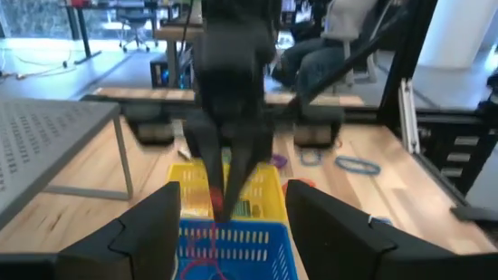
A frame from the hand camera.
how to center the jaws on the yellow basket at (261, 195)? left or right, up or down, how much
Give it in centimetres. Digits only. Positive means left and down. (-6.3, 16.2)
Estimate the straight-line distance from the gripper tips to the blue basket at (253, 244). Give it in centimetres. Digits only. 24.8
Is the gripper going to be short of the yellow basket at (261, 195) even after moving 12cm in the direction it points? Yes
